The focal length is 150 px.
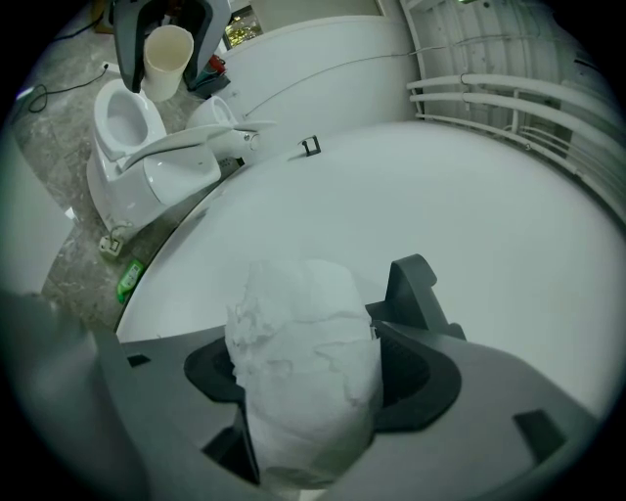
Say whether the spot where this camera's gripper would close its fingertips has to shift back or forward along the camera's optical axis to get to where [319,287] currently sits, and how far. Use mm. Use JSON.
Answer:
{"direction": "back", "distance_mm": 36}

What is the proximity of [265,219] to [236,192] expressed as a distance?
0.553 m

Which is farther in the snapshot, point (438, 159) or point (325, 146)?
point (325, 146)

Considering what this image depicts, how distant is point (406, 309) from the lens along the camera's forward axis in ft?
0.358

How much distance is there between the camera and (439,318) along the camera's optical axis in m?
0.068

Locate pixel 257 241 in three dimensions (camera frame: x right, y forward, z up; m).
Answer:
(-0.143, 0.359, 0.019)

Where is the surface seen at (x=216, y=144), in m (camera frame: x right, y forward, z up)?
(-0.801, 0.929, 0.855)

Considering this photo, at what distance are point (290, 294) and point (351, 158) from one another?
2.480ft

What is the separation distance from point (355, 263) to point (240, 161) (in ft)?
7.270

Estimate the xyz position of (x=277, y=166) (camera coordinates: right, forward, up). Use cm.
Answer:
(-26.0, 94.0, 57.2)

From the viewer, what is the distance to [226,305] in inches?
9.63

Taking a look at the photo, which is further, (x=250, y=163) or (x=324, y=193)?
(x=250, y=163)

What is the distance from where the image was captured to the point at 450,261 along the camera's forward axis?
179mm

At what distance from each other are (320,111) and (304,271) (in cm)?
219.0

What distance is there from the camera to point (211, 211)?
0.699 metres

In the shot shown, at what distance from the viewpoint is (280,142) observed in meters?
1.586

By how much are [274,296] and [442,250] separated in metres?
0.263

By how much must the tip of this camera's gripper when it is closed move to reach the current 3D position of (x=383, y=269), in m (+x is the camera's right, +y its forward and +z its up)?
(0.112, 0.103, 0.021)

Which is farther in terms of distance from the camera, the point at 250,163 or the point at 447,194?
the point at 250,163

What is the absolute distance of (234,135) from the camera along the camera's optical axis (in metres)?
0.962

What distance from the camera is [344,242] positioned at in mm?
273

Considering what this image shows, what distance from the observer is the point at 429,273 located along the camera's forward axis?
0.089 m

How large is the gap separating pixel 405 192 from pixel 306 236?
0.905 feet

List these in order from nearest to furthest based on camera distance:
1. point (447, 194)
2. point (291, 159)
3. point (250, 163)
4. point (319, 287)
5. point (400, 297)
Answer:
point (319, 287) → point (400, 297) → point (447, 194) → point (291, 159) → point (250, 163)

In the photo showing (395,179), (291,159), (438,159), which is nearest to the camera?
(395,179)

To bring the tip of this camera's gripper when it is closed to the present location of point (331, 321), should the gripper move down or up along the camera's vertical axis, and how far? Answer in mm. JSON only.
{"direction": "up", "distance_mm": 21}

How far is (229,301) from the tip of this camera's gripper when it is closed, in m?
0.216
